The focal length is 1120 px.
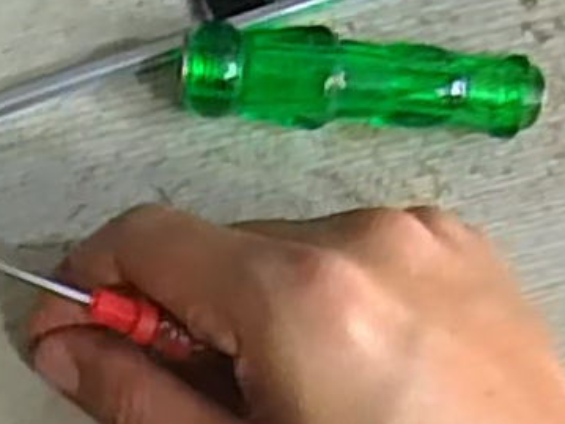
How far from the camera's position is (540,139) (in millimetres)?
324

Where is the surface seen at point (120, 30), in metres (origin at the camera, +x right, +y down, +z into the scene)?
(-0.046, -0.051, 0.315)

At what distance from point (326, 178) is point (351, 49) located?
0.035 m

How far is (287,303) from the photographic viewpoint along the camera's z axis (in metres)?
0.220

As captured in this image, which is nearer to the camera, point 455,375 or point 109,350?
point 455,375

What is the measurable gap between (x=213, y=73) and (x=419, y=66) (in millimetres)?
54

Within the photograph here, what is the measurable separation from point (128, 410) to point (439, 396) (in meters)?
0.074

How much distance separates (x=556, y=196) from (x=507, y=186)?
0.044ft

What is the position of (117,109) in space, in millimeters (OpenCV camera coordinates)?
(-46, -28, 309)

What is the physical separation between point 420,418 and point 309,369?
2.4 cm

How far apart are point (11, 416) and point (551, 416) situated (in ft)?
0.422

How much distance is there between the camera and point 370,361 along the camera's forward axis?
221 millimetres

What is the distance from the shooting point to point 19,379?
0.279 m

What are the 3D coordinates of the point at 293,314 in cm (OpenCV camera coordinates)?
(0.2, 2.0, 22.0)

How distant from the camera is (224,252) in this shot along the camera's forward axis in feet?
0.761

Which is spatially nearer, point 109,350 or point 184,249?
point 184,249

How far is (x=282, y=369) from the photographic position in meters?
0.221

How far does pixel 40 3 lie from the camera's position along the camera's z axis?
0.315 metres

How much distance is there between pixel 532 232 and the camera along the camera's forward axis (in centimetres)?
31.3

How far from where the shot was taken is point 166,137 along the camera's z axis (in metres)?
0.308

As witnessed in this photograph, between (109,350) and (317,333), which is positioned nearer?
(317,333)
